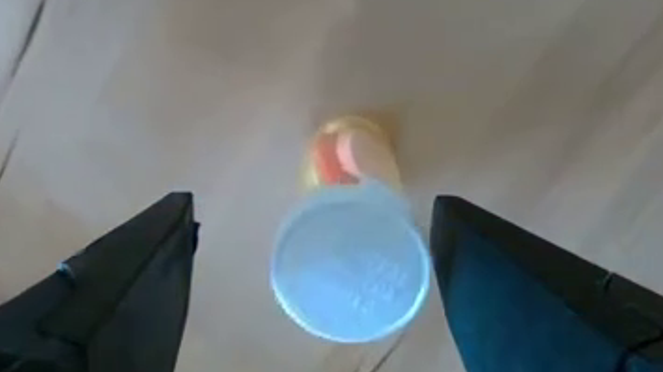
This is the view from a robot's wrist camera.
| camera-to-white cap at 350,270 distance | 4.3 in |
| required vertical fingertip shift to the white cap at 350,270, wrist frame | down 0.3 in |
